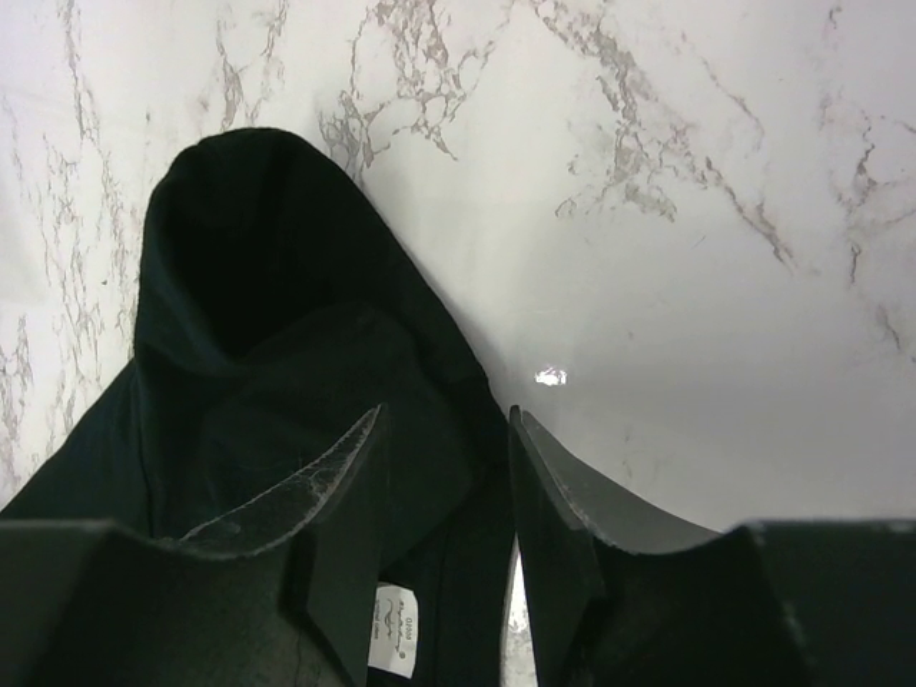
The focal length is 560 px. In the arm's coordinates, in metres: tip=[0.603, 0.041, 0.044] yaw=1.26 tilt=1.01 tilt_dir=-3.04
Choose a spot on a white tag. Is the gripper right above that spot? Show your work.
White tag: pixel (395, 621)
Spot straight below the gripper: (489, 415)
Error right in the picture ≈ -0.044 m
Error up in the picture ≈ -0.077 m
Picture right, in the arm's axes = (cos(yaw), sin(yaw)) = (cos(1.26), sin(1.26)) = (0.306, 0.952)
Picture up, in the arm's axes = (-sin(yaw), cos(yaw)) = (-0.952, 0.306)
Move = error right × picture right + error up × picture up = -0.044 × (0.306, 0.952) + (-0.077) × (-0.952, 0.306) = (0.060, -0.065) m
Goal = tip + move = (0.603, 0.041) + (0.060, -0.065) = (0.663, -0.024) m
Distance to move = √(0.060² + (-0.065)²) = 0.088 m
Lined up (within 0.02 m)? 0.088 ≥ 0.02, so no
